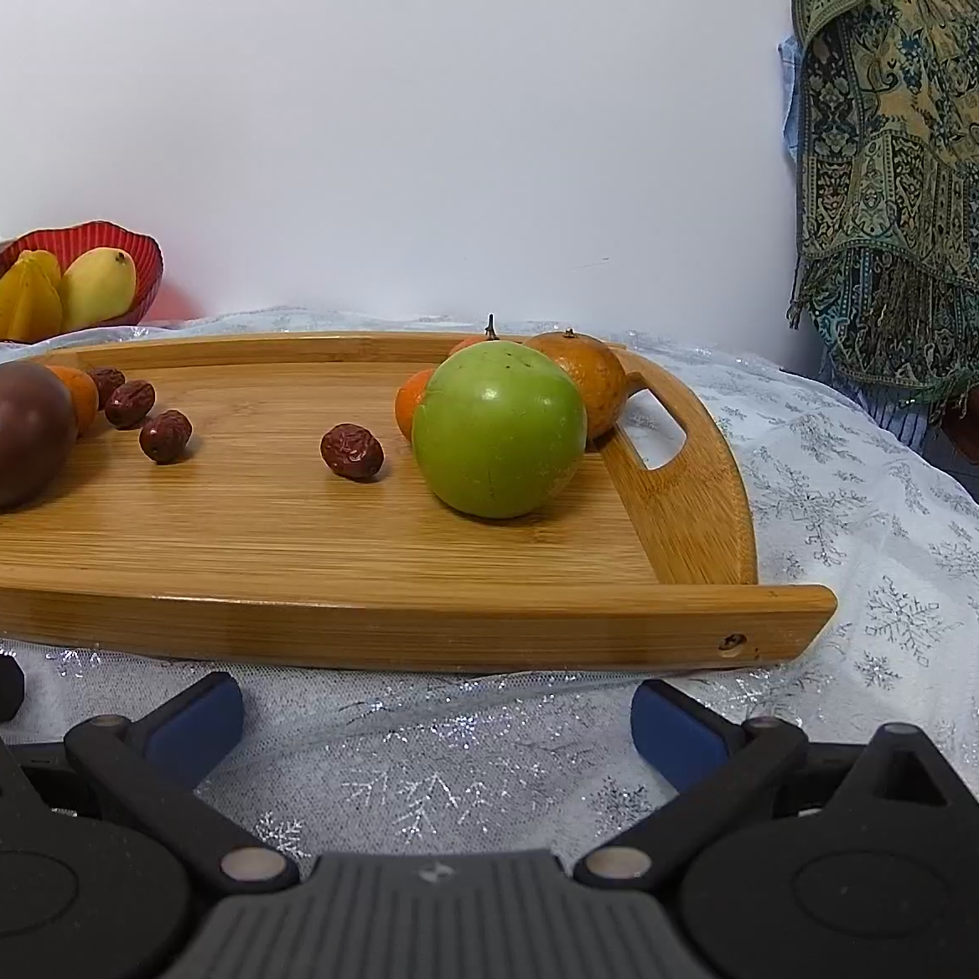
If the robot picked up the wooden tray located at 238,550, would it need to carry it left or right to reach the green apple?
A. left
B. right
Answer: B
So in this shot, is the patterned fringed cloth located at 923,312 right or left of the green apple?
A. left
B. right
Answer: B
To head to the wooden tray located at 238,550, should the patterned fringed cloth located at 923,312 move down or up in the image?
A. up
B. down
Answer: B
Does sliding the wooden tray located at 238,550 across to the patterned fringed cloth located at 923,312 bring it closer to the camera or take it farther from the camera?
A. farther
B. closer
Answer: A
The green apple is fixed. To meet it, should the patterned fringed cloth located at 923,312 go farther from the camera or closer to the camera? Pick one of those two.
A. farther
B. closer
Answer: B
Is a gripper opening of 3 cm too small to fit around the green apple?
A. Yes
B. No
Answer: A
